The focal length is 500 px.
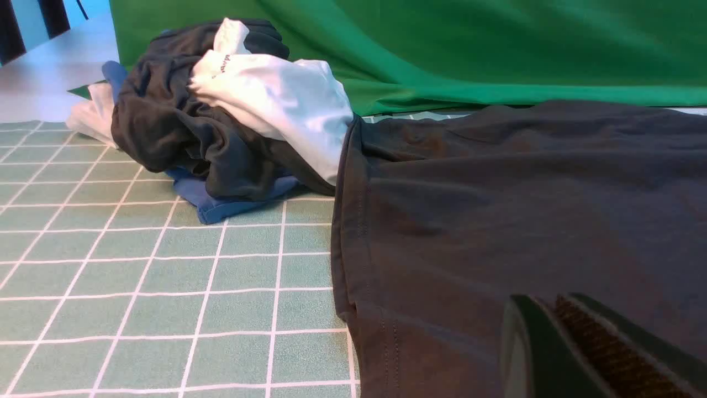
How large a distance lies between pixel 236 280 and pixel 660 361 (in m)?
0.322

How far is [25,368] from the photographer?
30.7 centimetres

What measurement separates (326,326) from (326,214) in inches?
5.34

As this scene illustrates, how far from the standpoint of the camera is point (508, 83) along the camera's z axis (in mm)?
671

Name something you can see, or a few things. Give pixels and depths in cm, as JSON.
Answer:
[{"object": "shirt", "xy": [525, 209], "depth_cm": 45.1}]

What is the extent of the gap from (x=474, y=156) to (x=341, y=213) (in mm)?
157

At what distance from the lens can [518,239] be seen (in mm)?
414

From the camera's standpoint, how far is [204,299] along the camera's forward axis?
35.6cm

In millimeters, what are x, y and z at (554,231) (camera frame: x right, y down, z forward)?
(169, 22, 424)

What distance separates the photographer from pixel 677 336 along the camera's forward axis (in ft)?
1.078

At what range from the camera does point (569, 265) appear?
388 millimetres

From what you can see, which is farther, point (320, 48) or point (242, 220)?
point (320, 48)

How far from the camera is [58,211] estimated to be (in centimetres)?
45.3

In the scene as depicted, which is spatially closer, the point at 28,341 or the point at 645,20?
the point at 28,341

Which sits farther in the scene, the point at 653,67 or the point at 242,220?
the point at 653,67

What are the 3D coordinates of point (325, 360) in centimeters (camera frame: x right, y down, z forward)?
(-1.8, 9.6, 31.1)

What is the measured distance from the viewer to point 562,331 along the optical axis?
0.319 feet

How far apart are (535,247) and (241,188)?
0.833 feet
